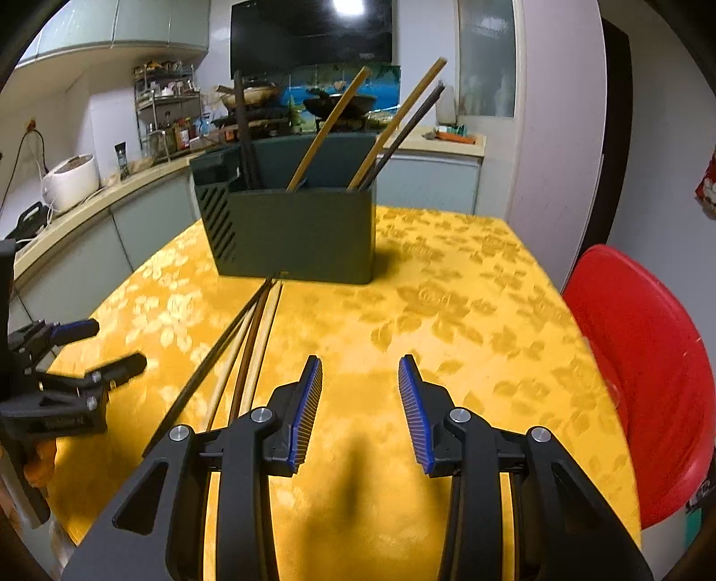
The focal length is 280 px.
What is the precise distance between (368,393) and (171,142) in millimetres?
1470

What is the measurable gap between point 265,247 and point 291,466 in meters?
0.277

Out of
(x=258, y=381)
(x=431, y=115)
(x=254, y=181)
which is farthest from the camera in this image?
(x=431, y=115)

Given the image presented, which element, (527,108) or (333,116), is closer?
(333,116)

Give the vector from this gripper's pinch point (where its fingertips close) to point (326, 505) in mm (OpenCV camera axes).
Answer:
(-20, 93, 5)

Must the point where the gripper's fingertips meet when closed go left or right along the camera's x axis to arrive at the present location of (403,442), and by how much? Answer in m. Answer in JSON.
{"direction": "right", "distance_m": 0.031}

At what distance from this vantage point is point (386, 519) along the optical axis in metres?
0.126

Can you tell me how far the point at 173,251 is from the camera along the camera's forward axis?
415 millimetres

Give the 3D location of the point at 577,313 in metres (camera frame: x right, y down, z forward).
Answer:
(0.597, 0.046, 0.574)

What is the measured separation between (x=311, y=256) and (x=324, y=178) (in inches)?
3.55

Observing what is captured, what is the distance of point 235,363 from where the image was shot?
0.226 metres

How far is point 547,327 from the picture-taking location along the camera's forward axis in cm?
25.4

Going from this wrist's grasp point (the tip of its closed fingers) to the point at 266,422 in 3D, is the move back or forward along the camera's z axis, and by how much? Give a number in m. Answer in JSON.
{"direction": "back", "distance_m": 0.055}

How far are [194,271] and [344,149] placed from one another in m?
0.274

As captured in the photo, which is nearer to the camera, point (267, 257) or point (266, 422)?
point (266, 422)

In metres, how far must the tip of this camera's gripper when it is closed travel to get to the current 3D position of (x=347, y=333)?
0.129

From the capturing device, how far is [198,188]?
0.266 metres

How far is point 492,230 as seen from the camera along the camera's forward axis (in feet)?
1.501

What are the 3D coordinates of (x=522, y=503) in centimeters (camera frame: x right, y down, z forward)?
(4.6, 5.8, 5.0)

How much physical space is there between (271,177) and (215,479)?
0.306 meters

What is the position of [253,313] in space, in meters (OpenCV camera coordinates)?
(-0.111, 0.018, 0.278)

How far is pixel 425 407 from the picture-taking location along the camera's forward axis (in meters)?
0.085

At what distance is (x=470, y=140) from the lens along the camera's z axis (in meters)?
0.845

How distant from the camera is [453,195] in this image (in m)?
0.923

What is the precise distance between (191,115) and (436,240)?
1.577 m

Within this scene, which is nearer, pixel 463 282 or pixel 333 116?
pixel 333 116

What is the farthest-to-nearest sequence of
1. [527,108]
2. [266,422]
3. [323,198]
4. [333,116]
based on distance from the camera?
[527,108], [323,198], [333,116], [266,422]
